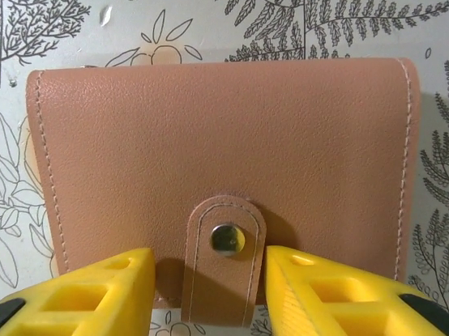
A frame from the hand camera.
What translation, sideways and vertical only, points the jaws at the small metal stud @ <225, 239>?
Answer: Right 4 mm, then up 13 mm
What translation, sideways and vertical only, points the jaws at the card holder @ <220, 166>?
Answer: Right 3 mm, then up 30 mm
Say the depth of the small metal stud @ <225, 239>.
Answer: 84 mm
